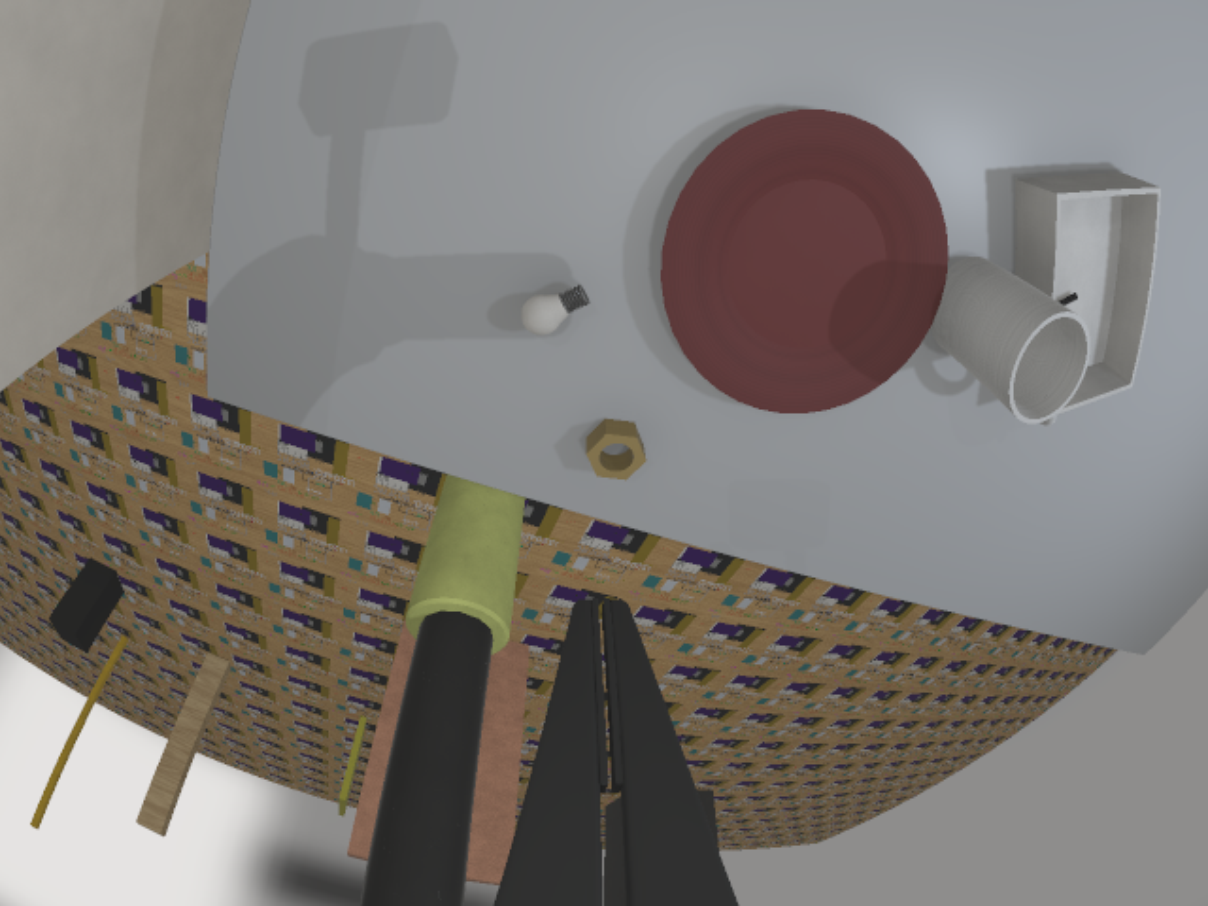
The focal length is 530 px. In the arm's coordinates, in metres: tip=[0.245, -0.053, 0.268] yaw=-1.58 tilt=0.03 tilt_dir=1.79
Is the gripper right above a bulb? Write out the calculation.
Bulb: pixel (552, 310)
Where the gripper would land: (585, 299)
Offset right in the picture ≈ -0.017 m
Offset up in the picture ≈ -0.006 m
Picture right, in the arm's axes = (cos(yaw), sin(yaw)) = (cos(-1.58), sin(-1.58)) = (-0.009, -1.000)
Picture up, in the arm's axes = (-sin(yaw), cos(yaw)) = (1.000, -0.009)
Move = offset right × picture right + offset up × picture up = -0.017 × (-0.009, -1.000) + (-0.006) × (1.000, -0.009) = (-0.006, 0.017) m
Goal = tip + move = (0.245, -0.053) + (-0.006, 0.017) = (0.239, -0.036) m
Length of the move = √((-0.006)² + 0.017²) = 0.018 m
Lined up (within 0.02 m)? 0.018 < 0.02, so yes
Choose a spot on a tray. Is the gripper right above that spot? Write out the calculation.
Tray: pixel (1093, 263)
Where the gripper would land: (585, 299)
Offset right in the picture ≈ 0.366 m
Offset up in the picture ≈ 0.070 m
Picture right, in the arm's axes = (cos(yaw), sin(yaw)) = (cos(-1.58), sin(-1.58)) = (-0.009, -1.000)
Picture up, in the arm's axes = (-sin(yaw), cos(yaw)) = (1.000, -0.009)
Move = offset right × picture right + offset up × picture up = 0.366 × (-0.009, -1.000) + 0.070 × (1.000, -0.009) = (0.067, -0.367) m
Goal = tip + move = (0.245, -0.053) + (0.067, -0.367) = (0.312, -0.420) m
Length of the move = √(0.067² + (-0.367)²) = 0.373 m
Lined up (within 0.02 m)? 0.373 ≥ 0.02, so no
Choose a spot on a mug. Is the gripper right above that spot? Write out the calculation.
Mug: pixel (999, 333)
Where the gripper would land: (585, 299)
Offset right in the picture ≈ 0.215 m
Offset up in the picture ≈ 0.022 m (measured parallel to the ground, though from here the point appears below the landing spot)
Picture right, in the arm's axes = (cos(yaw), sin(yaw)) = (cos(-1.58), sin(-1.58)) = (-0.009, -1.000)
Picture up, in the arm's axes = (-sin(yaw), cos(yaw)) = (1.000, -0.009)
Move = offset right × picture right + offset up × picture up = 0.215 × (-0.009, -1.000) + 0.022 × (1.000, -0.009) = (0.020, -0.215) m
Goal = tip + move = (0.245, -0.053) + (0.020, -0.215) = (0.265, -0.268) m
Length of the move = √(0.020² + (-0.215)²) = 0.216 m
Lined up (within 0.02 m)? 0.216 ≥ 0.02, so no
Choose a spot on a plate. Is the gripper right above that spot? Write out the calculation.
Plate: pixel (805, 261)
Where the gripper would land: (585, 299)
Offset right in the picture ≈ 0.119 m
Offset up in the picture ≈ 0.025 m
Picture right, in the arm's axes = (cos(yaw), sin(yaw)) = (cos(-1.58), sin(-1.58)) = (-0.009, -1.000)
Picture up, in the arm's axes = (-sin(yaw), cos(yaw)) = (1.000, -0.009)
Move = offset right × picture right + offset up × picture up = 0.119 × (-0.009, -1.000) + 0.025 × (1.000, -0.009) = (0.024, -0.119) m
Goal = tip + move = (0.245, -0.053) + (0.024, -0.119) = (0.269, -0.172) m
Length of the move = √(0.024² + (-0.119)²) = 0.121 m
Lined up (within 0.02 m)? 0.121 ≥ 0.02, so no
